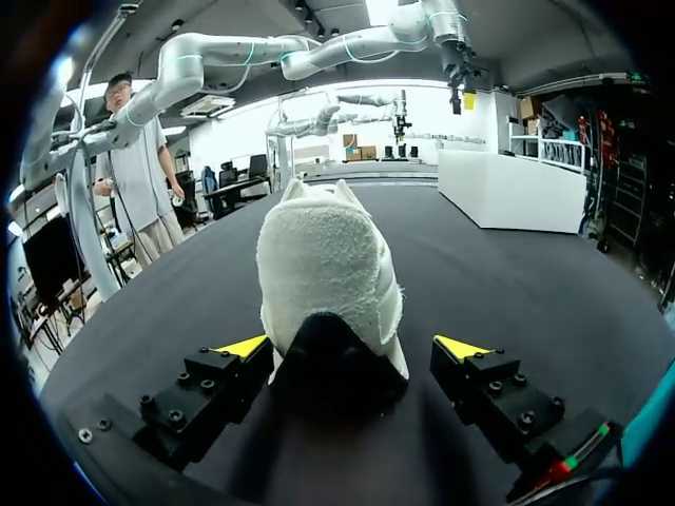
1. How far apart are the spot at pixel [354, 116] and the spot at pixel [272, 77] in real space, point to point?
11.1 ft
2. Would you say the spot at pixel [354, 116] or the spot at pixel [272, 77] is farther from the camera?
the spot at pixel [272, 77]
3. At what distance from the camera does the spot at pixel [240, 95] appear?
11.9 ft
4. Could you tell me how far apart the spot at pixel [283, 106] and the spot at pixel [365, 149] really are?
8.6 ft
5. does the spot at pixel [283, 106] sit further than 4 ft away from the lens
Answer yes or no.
yes
